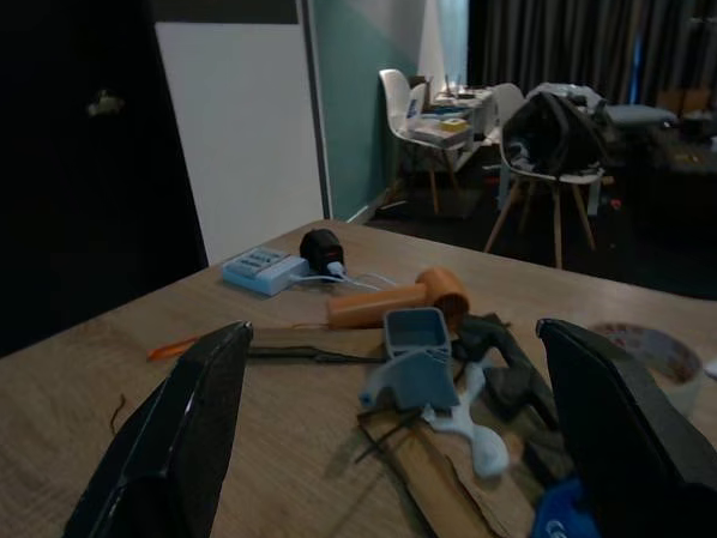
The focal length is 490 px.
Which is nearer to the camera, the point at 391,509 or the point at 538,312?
the point at 391,509

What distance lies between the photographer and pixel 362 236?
0.773m

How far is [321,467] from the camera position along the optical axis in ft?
1.114

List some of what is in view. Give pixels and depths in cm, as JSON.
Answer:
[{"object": "white scrap", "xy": [471, 431], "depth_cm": 34.2}]

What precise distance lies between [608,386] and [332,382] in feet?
1.194

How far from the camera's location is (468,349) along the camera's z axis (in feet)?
1.338

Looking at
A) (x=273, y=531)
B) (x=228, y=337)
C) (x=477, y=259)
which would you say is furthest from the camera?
(x=477, y=259)

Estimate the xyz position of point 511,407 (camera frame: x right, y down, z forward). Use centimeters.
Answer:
(11.2, 10.1, 35.5)

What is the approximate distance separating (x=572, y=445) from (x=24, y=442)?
0.438m

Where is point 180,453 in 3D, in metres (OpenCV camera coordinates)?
(-0.026, 0.027, 0.070)

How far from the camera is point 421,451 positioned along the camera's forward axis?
33.3cm

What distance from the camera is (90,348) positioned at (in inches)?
20.93

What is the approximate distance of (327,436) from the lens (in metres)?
0.368

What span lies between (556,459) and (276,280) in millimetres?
384

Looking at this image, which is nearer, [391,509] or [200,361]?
[200,361]

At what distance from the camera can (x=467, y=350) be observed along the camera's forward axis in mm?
408

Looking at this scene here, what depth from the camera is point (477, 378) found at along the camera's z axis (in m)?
0.381

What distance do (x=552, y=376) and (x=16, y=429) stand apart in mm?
457
